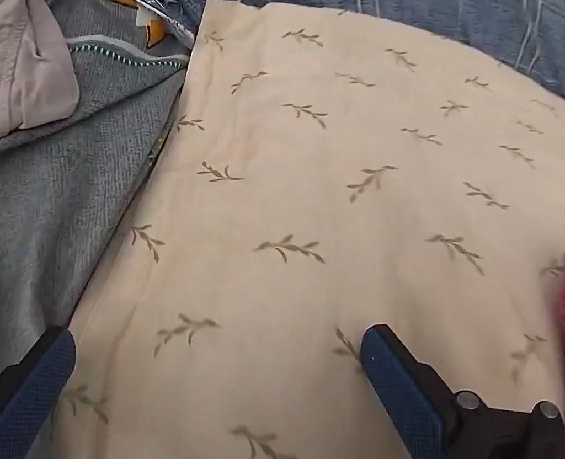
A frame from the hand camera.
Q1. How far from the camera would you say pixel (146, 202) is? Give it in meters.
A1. 0.134 meters.

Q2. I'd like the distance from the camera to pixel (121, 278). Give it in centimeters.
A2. 11.7 centimeters.

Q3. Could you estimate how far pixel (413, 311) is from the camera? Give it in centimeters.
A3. 11.2 centimeters.

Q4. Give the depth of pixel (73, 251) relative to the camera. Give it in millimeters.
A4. 109 millimeters.

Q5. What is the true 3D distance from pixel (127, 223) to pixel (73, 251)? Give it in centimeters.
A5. 2.7 centimeters.

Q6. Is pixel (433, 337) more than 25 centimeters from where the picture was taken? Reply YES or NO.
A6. NO.

